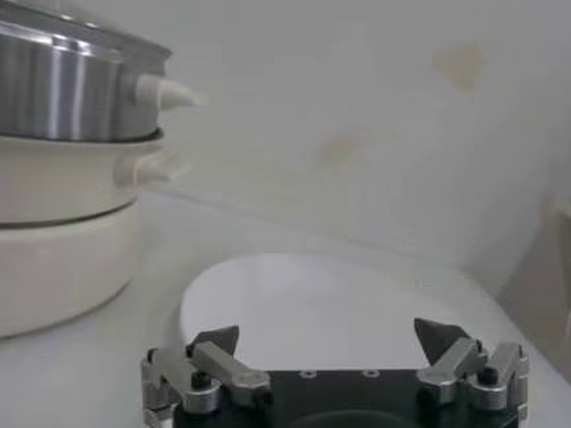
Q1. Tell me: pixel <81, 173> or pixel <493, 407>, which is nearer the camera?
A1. pixel <493, 407>

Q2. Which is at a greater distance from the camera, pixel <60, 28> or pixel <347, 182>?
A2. pixel <347, 182>

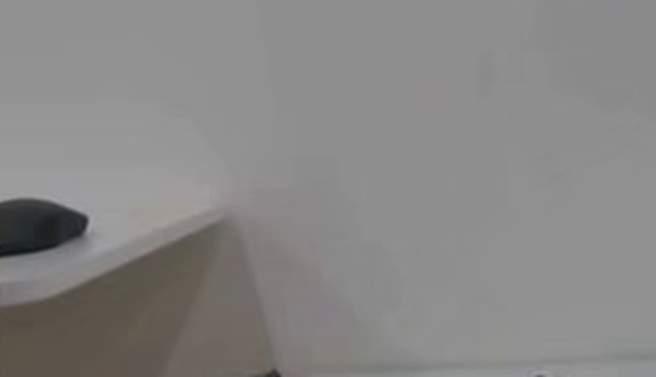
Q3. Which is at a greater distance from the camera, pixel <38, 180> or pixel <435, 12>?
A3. pixel <38, 180>

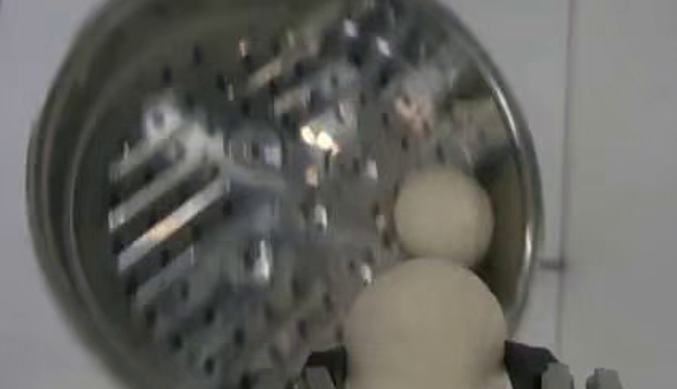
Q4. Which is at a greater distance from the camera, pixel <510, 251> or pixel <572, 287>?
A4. pixel <572, 287>

